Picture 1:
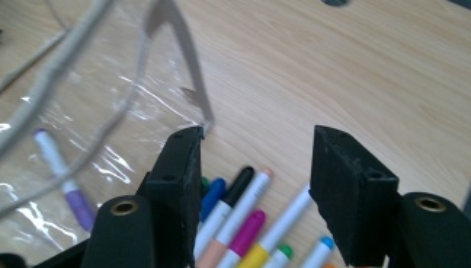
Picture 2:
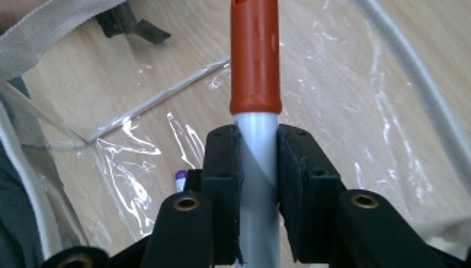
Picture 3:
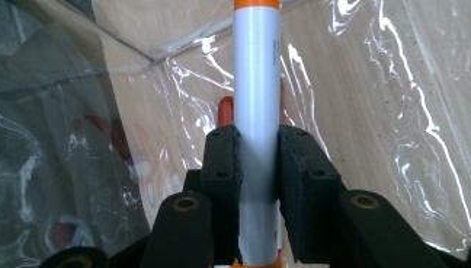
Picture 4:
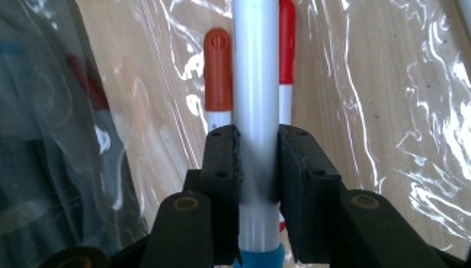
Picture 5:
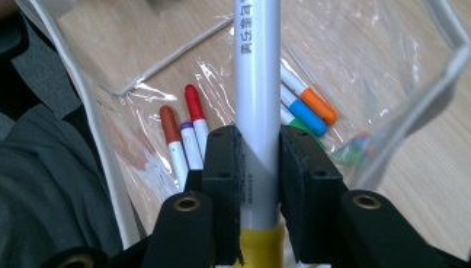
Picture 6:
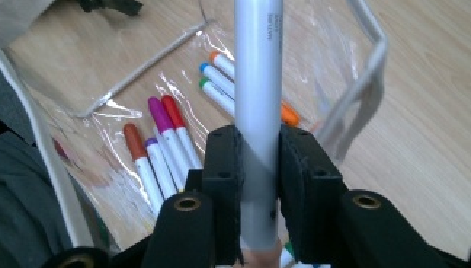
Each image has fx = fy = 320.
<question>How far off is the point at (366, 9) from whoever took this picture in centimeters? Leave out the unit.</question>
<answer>15.3</answer>
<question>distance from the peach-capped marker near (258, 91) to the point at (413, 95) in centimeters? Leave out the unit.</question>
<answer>32.7</answer>
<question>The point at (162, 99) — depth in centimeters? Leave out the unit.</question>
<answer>37.0</answer>
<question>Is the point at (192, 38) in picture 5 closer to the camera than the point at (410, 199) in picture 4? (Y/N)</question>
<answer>N</answer>
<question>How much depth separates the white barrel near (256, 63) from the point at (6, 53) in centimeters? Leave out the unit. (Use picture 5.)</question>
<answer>30.8</answer>
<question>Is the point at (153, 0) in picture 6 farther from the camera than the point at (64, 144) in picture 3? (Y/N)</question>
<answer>Y</answer>
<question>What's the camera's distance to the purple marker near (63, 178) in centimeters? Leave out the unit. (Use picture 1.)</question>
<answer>33.1</answer>
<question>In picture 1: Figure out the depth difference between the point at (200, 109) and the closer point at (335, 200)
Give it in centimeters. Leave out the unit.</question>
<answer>28.5</answer>
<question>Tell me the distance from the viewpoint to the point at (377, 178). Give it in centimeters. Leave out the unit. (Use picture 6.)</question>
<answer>33.9</answer>
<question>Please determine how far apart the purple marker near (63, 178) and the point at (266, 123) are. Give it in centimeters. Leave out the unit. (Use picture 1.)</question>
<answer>22.9</answer>
